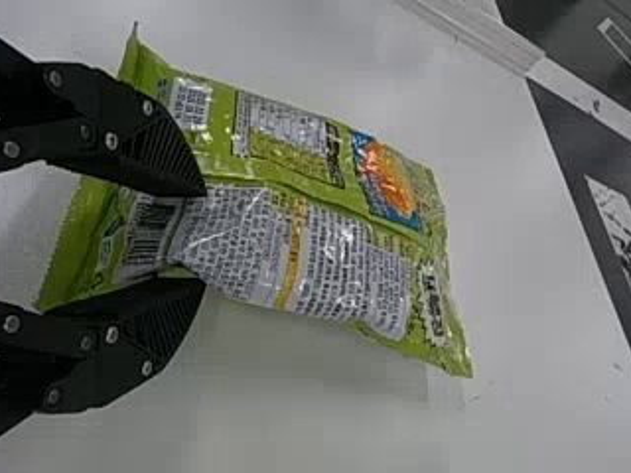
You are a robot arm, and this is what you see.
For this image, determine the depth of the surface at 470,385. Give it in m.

0.283 m

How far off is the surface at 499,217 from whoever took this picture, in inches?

16.0 in

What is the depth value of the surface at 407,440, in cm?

24.2 cm

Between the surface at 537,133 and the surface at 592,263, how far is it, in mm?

200 mm

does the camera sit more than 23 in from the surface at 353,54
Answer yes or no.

no

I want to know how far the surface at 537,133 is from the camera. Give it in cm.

55.3 cm

